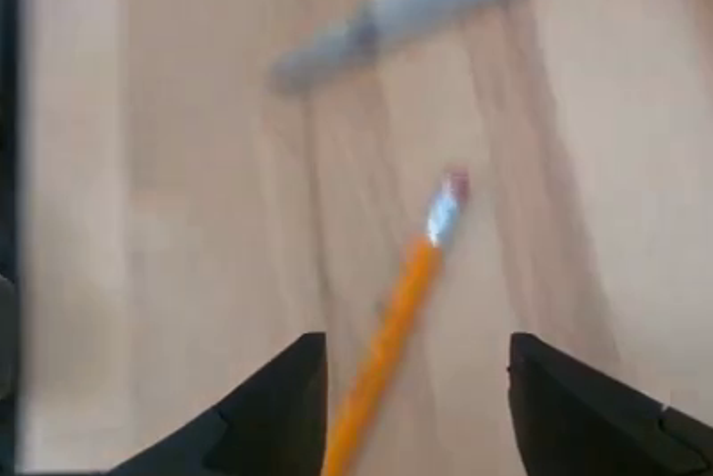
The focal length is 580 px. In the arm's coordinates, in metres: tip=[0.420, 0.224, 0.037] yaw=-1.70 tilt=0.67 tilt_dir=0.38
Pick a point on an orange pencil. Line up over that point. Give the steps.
Orange pencil: pixel (400, 298)
Going straight down, the gripper lands at: (463, 364)
Gap right in the picture ≈ -0.016 m
Gap up in the picture ≈ 0.018 m
Picture right, in the arm's axes = (cos(yaw), sin(yaw)) = (cos(-1.70), sin(-1.70)) = (-0.129, -0.992)
Picture up, in the arm's axes = (-sin(yaw), cos(yaw)) = (0.992, -0.129)
Move = gap right * picture right + gap up * picture up = -0.016 * (-0.129, -0.992) + 0.018 * (0.992, -0.129) = (0.020, 0.014) m
New position = tip + move = (0.420, 0.224) + (0.020, 0.014) = (0.440, 0.238) m
Length of the move = sqrt(0.020^2 + 0.014^2) = 0.024 m
Lined up to begin with (within 0.02 m)? 0.024 >= 0.02, so no
